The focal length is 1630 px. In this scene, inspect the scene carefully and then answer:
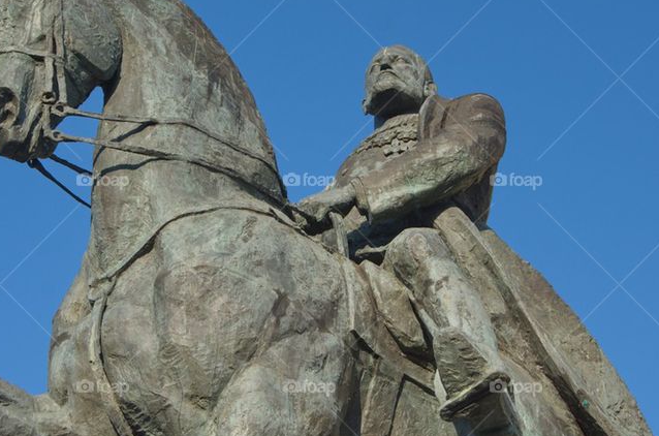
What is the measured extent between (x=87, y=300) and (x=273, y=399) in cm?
148

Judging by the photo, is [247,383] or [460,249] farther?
[460,249]

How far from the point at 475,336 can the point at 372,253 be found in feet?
3.82

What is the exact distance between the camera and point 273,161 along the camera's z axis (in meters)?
9.90

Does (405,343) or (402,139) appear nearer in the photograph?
(405,343)

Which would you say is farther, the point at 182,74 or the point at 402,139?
the point at 402,139

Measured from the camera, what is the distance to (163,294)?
29.1 ft

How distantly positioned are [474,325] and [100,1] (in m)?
2.94

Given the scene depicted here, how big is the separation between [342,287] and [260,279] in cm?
66

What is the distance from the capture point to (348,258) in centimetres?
987

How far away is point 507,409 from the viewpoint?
9212mm

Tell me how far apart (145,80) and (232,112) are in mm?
581

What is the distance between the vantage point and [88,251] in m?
9.58

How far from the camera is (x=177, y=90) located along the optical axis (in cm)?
959

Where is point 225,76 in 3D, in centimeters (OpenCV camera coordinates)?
(-64, -86, 996)

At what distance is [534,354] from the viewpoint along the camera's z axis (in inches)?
409

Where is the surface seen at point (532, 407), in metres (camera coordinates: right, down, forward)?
(1.24, 1.16, 10.02)

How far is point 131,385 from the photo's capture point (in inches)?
350

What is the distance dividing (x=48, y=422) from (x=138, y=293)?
2.99ft

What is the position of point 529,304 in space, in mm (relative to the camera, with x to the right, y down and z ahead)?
(1330, 574, 10887)

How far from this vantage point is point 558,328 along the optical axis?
11.0m
